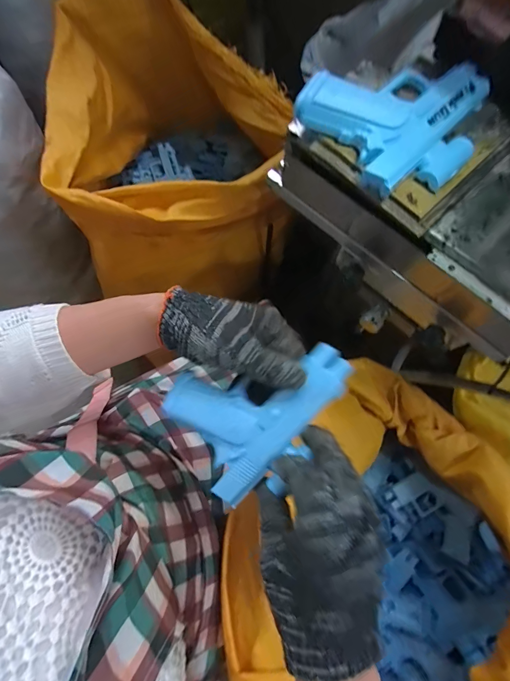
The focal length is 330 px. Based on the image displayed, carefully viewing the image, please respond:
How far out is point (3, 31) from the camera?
2.100ft

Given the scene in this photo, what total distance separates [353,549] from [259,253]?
567 millimetres

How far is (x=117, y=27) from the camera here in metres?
0.60

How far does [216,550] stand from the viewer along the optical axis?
376 millimetres

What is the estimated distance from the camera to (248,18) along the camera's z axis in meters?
0.97

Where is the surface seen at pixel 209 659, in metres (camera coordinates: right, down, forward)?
(-0.048, 0.332, 0.340)

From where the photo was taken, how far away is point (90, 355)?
284 millimetres

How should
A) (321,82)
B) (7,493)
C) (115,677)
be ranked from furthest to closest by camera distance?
(321,82)
(7,493)
(115,677)

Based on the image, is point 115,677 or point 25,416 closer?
point 115,677

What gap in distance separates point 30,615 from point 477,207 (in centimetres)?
40.5

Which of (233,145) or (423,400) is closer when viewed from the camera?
(423,400)

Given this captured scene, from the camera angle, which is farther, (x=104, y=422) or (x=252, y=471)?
(x=104, y=422)

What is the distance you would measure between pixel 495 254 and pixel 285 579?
0.891ft

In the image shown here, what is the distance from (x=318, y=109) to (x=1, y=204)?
68.9 cm

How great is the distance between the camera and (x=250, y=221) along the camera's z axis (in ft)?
1.80

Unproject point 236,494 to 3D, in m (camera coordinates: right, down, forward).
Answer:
(-0.014, 0.120, 0.254)

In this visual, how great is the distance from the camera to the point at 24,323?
26.6 centimetres

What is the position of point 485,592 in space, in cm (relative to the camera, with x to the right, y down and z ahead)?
(35.8, 39.2, 50.7)

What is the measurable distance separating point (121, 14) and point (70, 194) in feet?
1.32

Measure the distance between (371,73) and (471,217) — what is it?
0.544ft

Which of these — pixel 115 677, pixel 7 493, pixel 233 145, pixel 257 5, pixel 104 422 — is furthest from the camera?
pixel 257 5

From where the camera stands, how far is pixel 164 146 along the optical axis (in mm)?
728

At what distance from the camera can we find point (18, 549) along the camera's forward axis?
7.87 inches
